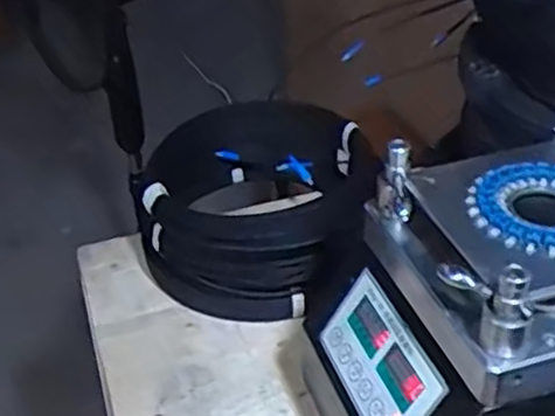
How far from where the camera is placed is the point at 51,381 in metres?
1.69

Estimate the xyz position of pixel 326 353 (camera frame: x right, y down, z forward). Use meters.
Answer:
(0.045, 0.134, 0.705)

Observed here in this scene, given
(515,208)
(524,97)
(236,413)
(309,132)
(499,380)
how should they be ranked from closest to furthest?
(499,380)
(515,208)
(236,413)
(524,97)
(309,132)

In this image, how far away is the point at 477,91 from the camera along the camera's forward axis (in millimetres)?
963

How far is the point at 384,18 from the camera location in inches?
53.16

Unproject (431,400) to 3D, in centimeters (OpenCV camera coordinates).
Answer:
(11.8, 14.7, 58.7)

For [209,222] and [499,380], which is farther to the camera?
[209,222]

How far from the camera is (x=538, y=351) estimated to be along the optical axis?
20.96 inches

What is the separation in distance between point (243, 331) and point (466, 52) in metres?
0.46

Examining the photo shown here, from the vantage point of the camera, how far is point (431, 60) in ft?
4.83

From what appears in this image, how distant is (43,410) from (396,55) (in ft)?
3.51

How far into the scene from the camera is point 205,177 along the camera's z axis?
1.09 meters

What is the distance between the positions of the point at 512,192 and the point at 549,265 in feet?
0.28

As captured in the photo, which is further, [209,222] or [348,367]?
[209,222]

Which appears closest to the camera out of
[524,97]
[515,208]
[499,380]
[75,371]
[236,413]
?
[499,380]

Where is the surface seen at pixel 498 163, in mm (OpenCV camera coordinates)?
(187, -38, 649)

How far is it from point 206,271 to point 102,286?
0.18 metres

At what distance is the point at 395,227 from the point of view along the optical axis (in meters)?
0.66

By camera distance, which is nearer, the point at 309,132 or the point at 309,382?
the point at 309,382

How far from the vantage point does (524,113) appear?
0.91 meters

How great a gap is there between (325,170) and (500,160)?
0.43 metres

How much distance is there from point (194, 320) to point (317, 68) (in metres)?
0.72

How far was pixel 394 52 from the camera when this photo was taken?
1.43 meters
